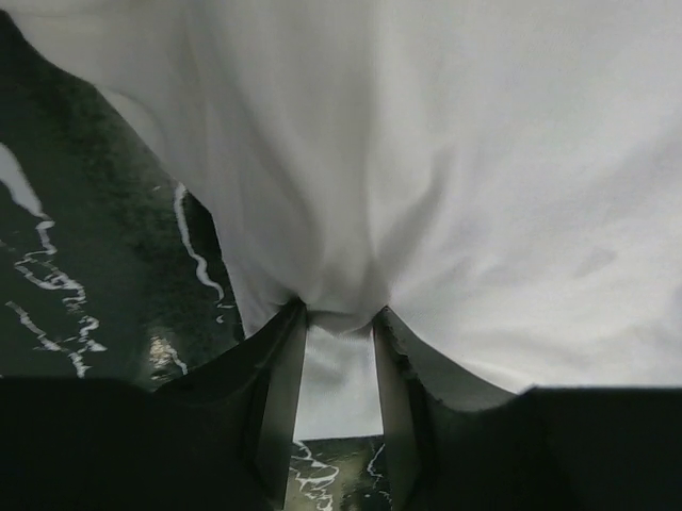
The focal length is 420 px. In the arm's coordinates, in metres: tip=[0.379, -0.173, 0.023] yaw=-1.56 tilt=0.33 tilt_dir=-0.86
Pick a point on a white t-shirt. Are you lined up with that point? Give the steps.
White t-shirt: pixel (463, 164)
Going straight down, the gripper lands at: (332, 300)
Offset right in the image ≈ 0.042 m
Offset up in the image ≈ 0.051 m
Image right, in the arm's axes = (cos(yaw), sin(yaw)) = (cos(-1.56), sin(-1.56)) = (0.011, -1.000)
Image up, in the arm's axes = (-sin(yaw), cos(yaw)) = (1.000, 0.011)
Move = offset right × image right + offset up × image up = 0.042 × (0.011, -1.000) + 0.051 × (1.000, 0.011) = (0.051, -0.041) m
Target = tip + move = (0.379, -0.173) + (0.051, -0.041) = (0.430, -0.214) m
Length of the move = √(0.051² + (-0.041)²) = 0.065 m
Lined up (within 0.02 m)? 0.065 ≥ 0.02, so no
